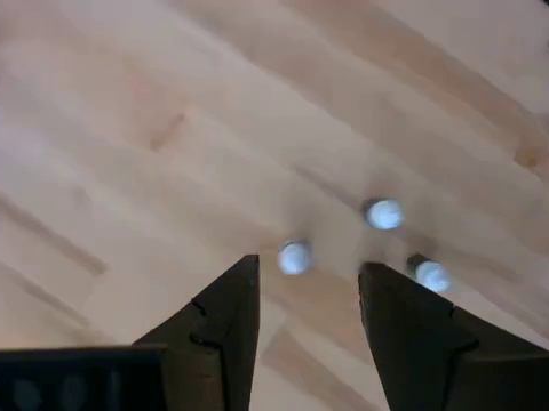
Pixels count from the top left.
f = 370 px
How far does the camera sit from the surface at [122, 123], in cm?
Looks like 26.1 centimetres.
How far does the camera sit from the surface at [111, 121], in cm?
Looks like 26.2 centimetres.
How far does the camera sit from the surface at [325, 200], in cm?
Looks like 25.9 centimetres.
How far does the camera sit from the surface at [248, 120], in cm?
Looks like 25.8 centimetres.
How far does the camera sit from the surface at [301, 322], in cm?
Looks like 26.5 centimetres.
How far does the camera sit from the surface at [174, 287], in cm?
Looks like 26.7 centimetres.
